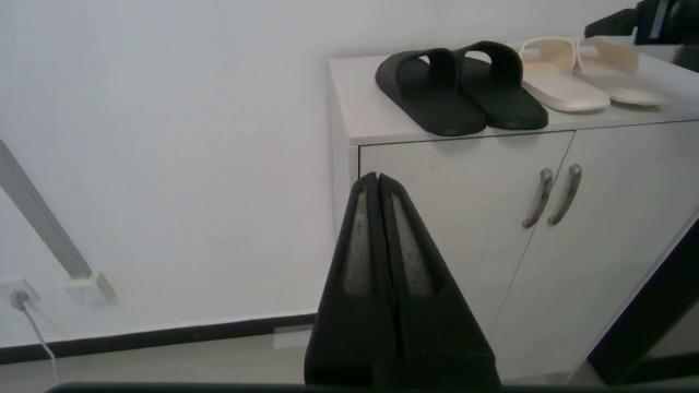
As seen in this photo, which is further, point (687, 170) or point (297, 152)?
point (297, 152)

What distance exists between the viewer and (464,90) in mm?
384

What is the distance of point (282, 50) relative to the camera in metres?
0.523

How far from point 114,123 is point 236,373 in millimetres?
611

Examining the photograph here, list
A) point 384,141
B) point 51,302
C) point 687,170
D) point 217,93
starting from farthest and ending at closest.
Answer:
point 51,302 → point 217,93 → point 687,170 → point 384,141

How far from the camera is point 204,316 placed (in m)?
0.841

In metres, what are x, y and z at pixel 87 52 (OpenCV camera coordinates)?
(-0.359, -0.203, 0.489)

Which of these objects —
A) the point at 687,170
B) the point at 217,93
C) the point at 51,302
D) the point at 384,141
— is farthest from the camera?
the point at 51,302

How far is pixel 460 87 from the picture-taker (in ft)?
1.286

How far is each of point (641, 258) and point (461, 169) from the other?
1.170 feet

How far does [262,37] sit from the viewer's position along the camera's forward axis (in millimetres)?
510

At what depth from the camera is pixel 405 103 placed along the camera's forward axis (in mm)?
359

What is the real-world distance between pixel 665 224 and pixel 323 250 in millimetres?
565

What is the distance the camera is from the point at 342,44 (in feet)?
1.743

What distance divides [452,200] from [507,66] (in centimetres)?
17.0

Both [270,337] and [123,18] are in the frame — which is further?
[270,337]

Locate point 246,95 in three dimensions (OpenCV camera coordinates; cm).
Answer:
(-15.7, -16.1, 55.2)

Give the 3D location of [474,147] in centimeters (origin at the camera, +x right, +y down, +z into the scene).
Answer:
(12.5, -5.1, 35.2)

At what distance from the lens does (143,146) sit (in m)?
0.574

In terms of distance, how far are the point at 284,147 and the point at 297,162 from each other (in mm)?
35

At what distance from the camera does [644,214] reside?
0.454m

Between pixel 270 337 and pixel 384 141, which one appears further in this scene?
pixel 270 337

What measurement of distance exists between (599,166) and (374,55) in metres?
0.340
